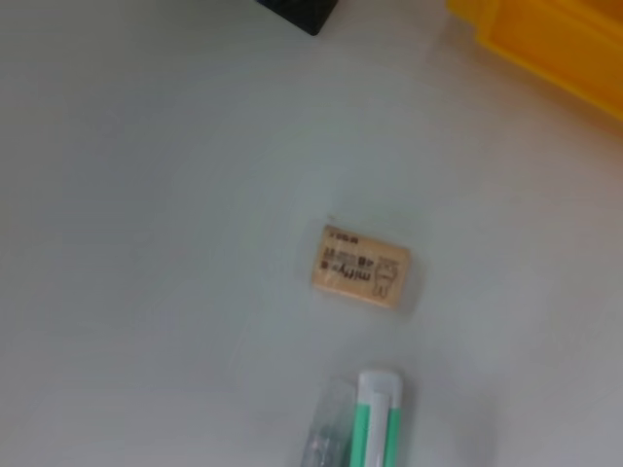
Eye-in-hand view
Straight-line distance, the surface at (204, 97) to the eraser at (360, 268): 88 millimetres.
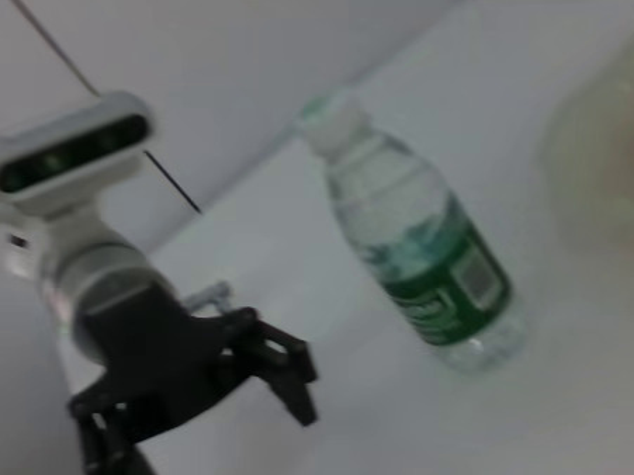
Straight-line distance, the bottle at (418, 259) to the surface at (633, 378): 119 millimetres.
